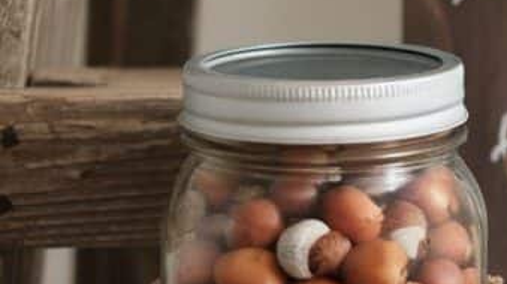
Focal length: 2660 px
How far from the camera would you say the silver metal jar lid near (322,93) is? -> 29.0 inches
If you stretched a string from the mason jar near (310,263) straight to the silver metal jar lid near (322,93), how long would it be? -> 1.9 inches
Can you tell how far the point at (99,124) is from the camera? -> 32.4 inches
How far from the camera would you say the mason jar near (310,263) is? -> 29.2 inches
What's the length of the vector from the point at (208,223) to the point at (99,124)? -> 3.2 inches
